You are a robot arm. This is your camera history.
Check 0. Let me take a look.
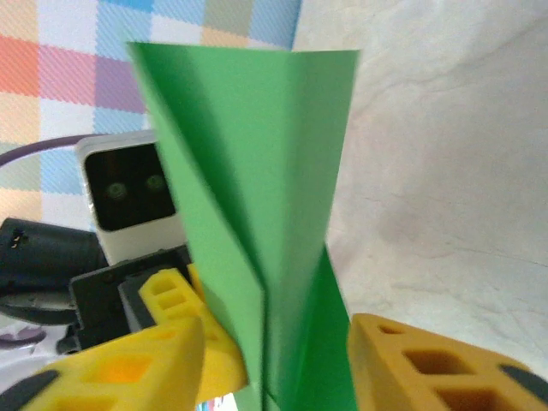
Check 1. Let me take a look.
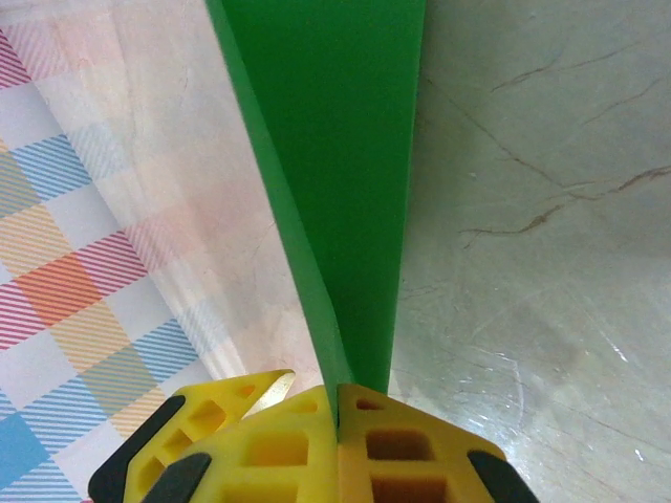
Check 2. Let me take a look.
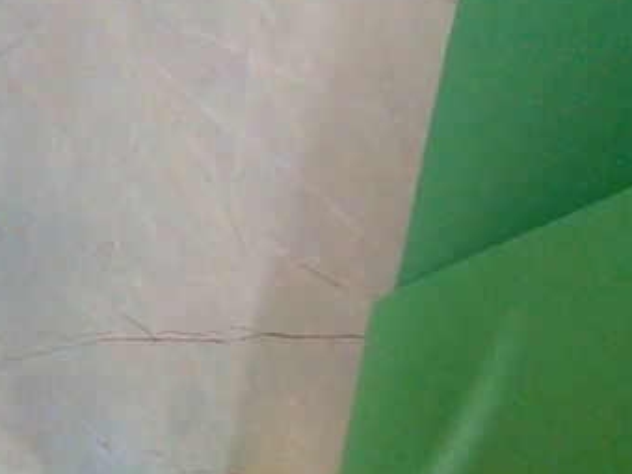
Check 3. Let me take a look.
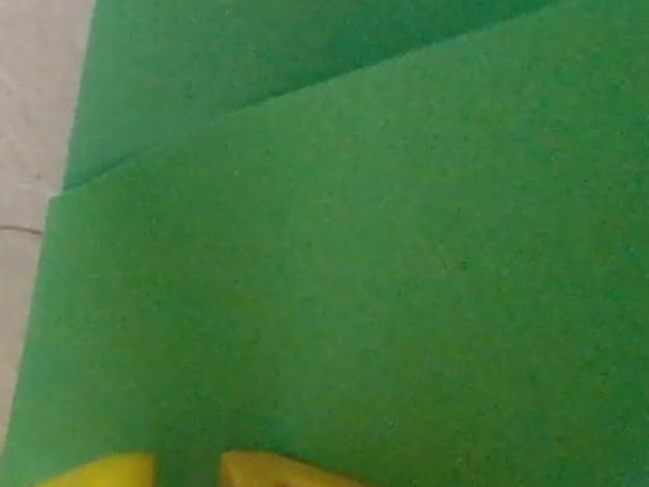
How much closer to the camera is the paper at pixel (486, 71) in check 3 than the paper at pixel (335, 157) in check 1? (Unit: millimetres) 42 millimetres
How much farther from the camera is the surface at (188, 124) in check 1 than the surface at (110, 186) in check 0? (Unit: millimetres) 66 millimetres
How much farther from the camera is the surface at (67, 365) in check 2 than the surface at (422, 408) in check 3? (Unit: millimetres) 84 millimetres
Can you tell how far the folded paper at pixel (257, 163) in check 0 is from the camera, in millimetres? 76 millimetres
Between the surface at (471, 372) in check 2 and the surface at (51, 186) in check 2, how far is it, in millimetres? 89 millimetres
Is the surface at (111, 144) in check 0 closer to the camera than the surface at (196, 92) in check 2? no
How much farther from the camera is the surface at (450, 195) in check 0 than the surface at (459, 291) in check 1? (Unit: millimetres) 139 millimetres
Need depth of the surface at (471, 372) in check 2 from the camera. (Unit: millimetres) 82 millimetres
